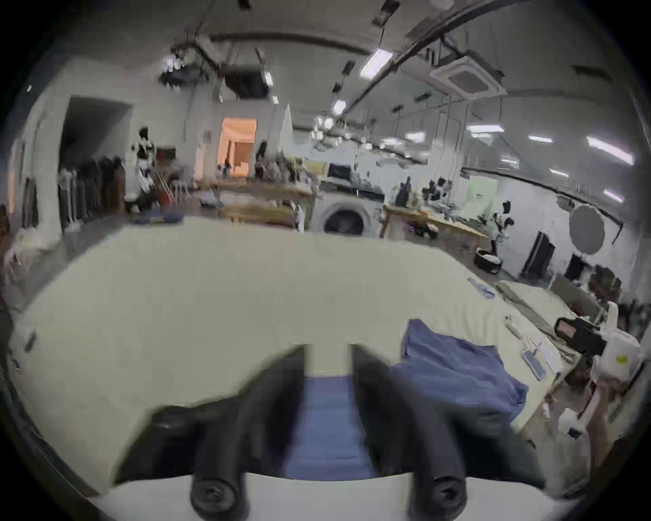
the spot at pixel x=489, y=225 depth estimate: 325cm
camera range to the spot at pixel x=448, y=293: 72cm
distance camera to the spot at pixel x=318, y=179: 148cm
